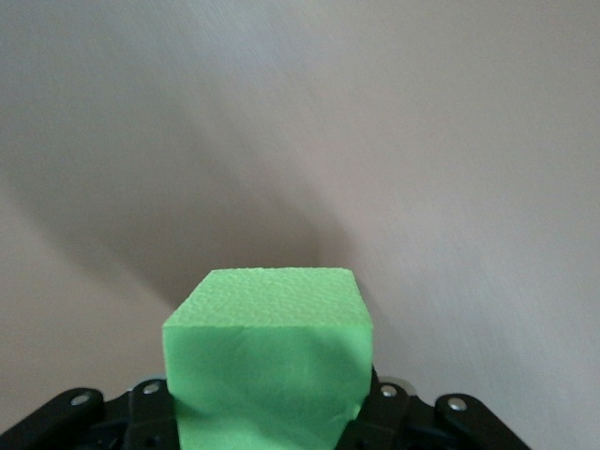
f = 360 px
Identify the one closer to the camera: the surface at (x=457, y=262) or the surface at (x=319, y=360). Reply in plain English.
Answer:
The surface at (x=319, y=360) is closer to the camera.
What's the camera's distance to the light green block at (x=269, y=360)? Give it in cm. Reply in plain English.
Answer:
10.3cm from the camera.
If I'm looking through this camera, how far away is the surface at (x=146, y=305)? Give it in cm. Reply in plain English.
Answer:
About 19.0cm from the camera.
What distance separates the surface at (x=87, y=246) from the camera? Give it in cm. Reply in plain English.
Answer:
The camera is 18.5cm from the surface at (x=87, y=246).
From where this photo was taken, how far away is the surface at (x=119, y=143)? Give it in cm. Reply in plain English.
Answer:
Depth: 17.4cm.
